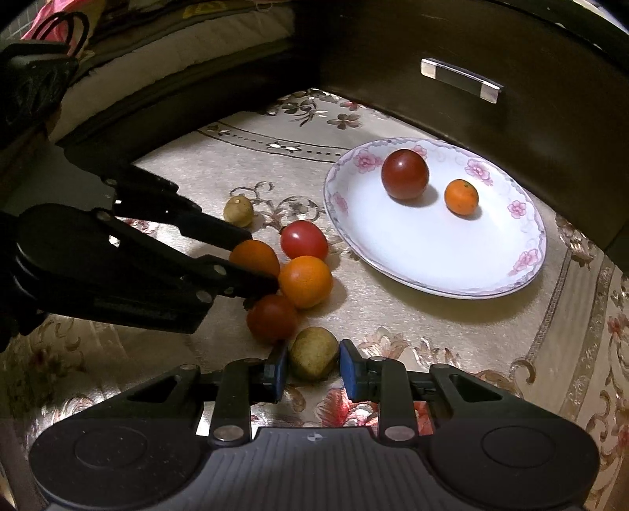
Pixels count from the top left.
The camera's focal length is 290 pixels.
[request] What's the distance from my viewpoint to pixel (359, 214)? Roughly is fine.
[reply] 0.22 m.
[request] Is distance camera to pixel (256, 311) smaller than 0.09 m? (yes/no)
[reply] No.
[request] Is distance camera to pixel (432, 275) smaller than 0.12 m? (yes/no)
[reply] No.
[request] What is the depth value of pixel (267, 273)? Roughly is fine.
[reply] 0.17 m.
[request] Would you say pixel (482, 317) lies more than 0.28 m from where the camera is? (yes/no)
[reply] No.
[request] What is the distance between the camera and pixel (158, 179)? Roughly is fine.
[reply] 0.16 m.
